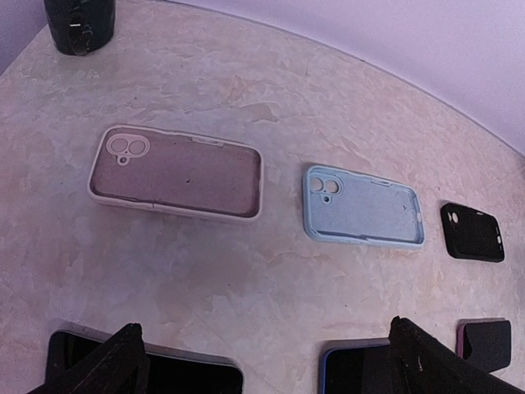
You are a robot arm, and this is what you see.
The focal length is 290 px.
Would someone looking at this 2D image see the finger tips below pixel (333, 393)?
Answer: no
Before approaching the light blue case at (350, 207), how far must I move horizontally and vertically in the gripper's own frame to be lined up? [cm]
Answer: right by 8.8 cm and down by 4.7 cm
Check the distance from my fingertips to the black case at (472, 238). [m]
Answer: about 0.374 m
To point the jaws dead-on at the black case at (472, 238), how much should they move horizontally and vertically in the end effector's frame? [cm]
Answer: right by 29.2 cm and down by 10.9 cm
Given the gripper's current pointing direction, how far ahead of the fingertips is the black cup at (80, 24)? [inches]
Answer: about 8.8 in
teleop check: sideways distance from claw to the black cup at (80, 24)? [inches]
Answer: left by 7.7 in
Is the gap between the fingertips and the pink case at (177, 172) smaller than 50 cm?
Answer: yes
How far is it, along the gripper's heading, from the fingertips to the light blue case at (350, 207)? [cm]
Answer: about 18.9 cm
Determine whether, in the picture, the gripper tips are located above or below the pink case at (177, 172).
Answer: below
